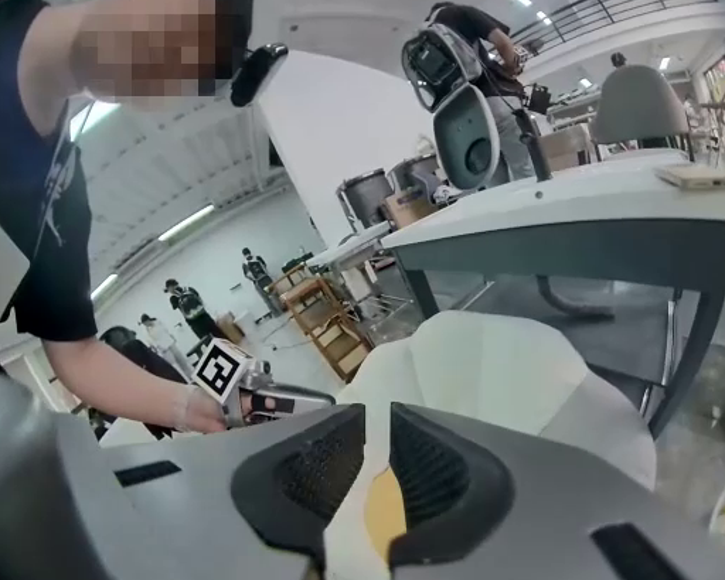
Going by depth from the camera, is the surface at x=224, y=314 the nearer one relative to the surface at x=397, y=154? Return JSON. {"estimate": false}
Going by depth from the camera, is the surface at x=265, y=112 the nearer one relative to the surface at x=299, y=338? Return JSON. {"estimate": true}
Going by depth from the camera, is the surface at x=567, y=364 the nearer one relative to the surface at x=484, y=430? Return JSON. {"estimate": false}
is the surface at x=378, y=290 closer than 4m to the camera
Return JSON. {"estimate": true}
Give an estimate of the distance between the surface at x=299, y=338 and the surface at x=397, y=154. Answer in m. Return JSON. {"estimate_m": 2.89}
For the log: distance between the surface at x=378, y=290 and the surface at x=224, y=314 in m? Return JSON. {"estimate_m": 3.76}
